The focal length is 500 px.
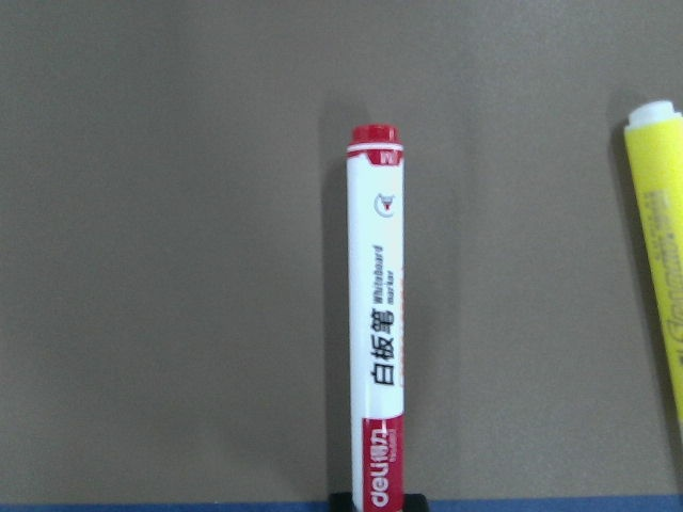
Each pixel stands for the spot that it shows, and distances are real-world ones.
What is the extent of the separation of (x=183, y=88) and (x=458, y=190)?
0.090 m

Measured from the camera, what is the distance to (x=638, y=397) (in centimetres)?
15.8

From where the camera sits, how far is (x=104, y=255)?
15.4cm

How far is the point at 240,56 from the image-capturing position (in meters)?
0.151

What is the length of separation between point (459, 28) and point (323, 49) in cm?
4.2

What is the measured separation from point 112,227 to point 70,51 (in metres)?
0.055

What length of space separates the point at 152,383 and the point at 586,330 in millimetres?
138

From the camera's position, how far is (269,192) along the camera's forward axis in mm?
154

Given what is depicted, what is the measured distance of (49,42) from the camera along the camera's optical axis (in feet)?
0.492

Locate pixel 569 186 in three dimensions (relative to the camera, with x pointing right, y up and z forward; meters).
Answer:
(0.071, 0.022, 0.154)

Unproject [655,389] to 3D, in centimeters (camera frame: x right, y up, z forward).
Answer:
(10.1, -4.2, 15.8)

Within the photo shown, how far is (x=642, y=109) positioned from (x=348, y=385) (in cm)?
12.1

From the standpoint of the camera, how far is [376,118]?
153 mm

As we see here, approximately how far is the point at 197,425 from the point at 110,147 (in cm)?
9.1

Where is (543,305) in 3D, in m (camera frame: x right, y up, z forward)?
(0.064, -0.015, 0.156)

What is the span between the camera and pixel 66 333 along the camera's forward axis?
155 mm

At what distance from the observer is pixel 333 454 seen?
6.22 inches

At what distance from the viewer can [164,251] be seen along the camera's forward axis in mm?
154
